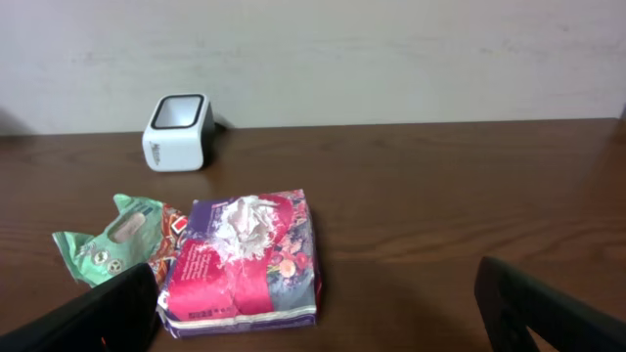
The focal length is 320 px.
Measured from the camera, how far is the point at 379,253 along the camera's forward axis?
1.070 feet

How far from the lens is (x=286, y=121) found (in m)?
0.604

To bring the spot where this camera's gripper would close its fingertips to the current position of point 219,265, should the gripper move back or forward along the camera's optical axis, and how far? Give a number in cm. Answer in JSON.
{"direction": "forward", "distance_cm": 14.8}

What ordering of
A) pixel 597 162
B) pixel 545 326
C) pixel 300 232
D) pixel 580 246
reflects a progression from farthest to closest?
pixel 597 162 → pixel 580 246 → pixel 300 232 → pixel 545 326

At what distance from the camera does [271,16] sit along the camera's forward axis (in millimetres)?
507

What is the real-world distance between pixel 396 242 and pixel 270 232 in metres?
0.144

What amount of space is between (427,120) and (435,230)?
30.9 cm

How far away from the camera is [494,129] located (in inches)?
22.37

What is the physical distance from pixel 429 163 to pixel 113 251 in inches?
16.27

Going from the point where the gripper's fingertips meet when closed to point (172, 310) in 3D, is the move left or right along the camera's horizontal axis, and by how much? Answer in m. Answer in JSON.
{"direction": "left", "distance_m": 0.100}

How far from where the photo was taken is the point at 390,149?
1.701 feet

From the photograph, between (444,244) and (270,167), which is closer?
(444,244)

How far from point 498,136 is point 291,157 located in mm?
356

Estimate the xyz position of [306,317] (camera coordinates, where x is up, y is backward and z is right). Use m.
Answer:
(-0.112, -0.249, -0.003)

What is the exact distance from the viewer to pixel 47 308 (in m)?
0.285

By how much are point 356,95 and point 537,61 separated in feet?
1.024

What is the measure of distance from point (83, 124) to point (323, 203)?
52.4cm

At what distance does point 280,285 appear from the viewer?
0.235m

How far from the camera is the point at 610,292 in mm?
275

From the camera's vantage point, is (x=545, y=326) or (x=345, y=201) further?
(x=345, y=201)

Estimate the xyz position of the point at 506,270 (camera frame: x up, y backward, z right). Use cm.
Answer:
(-2.5, -8.3, 5.2)

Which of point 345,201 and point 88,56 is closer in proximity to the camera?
point 345,201

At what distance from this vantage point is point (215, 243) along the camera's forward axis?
0.262 metres

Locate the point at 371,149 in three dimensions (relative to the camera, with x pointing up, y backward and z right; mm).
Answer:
(42, -521, 100)

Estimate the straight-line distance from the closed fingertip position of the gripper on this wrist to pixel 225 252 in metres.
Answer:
0.174

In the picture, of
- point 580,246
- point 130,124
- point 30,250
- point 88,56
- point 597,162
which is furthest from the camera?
point 130,124

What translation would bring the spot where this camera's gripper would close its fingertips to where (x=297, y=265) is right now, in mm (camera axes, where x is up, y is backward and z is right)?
(-35, -150, -9)
